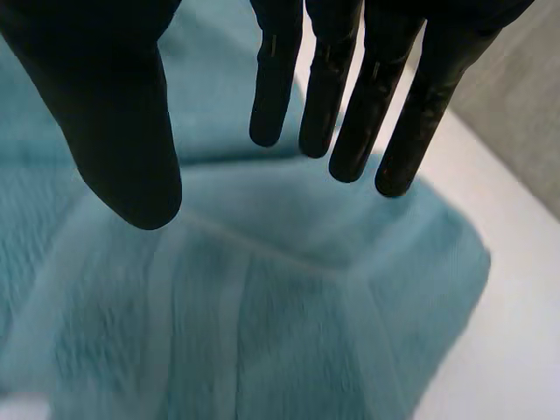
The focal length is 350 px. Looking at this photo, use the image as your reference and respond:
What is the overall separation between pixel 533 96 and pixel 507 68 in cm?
5.7

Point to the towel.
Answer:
[289, 324]

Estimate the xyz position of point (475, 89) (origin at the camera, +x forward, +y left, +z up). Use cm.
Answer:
(55.0, -32.0, 18.9)

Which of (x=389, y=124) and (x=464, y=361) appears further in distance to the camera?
(x=389, y=124)

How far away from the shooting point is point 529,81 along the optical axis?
49.3 cm

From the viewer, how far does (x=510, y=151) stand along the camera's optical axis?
52.7 centimetres

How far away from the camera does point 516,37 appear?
496 millimetres

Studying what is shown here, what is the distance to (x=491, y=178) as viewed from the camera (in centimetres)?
49.3

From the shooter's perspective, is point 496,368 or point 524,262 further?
point 524,262

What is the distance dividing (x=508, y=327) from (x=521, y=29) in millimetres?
425

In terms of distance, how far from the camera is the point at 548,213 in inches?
19.64

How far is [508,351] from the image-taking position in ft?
1.031

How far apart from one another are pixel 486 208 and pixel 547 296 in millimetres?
118

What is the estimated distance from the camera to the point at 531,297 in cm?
36.8

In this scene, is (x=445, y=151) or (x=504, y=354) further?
(x=445, y=151)

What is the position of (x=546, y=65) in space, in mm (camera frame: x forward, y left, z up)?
(476, -376, 198)

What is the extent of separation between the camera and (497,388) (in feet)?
0.951

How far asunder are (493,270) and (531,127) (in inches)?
10.57
